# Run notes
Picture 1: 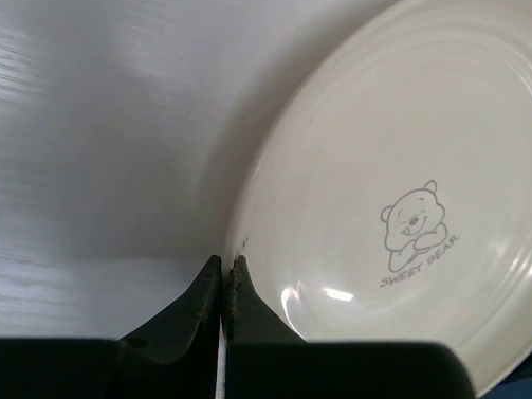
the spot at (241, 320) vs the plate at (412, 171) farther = plate at (412, 171)
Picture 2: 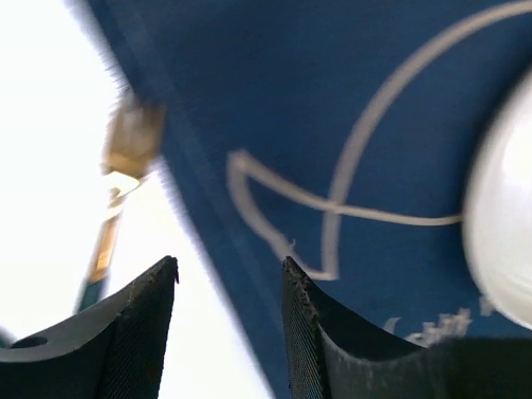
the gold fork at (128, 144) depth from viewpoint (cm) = 20.6
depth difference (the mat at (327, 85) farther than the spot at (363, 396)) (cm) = 15.6
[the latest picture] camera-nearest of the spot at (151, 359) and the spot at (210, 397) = spot at (151, 359)
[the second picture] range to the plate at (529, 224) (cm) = 24.6
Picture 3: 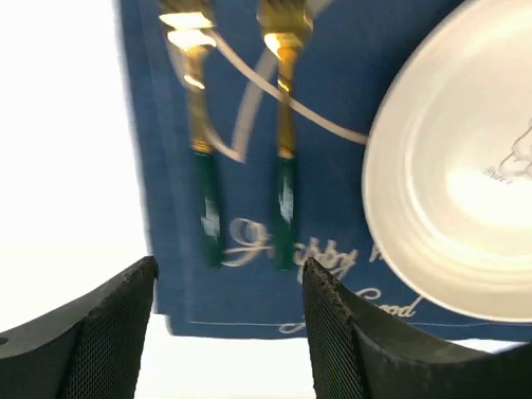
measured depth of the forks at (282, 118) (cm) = 24.8
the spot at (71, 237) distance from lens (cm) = 29.2
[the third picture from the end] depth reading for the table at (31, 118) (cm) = 11.2
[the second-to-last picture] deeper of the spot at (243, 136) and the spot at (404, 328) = spot at (404, 328)
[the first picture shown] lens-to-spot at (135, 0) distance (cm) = 11.1
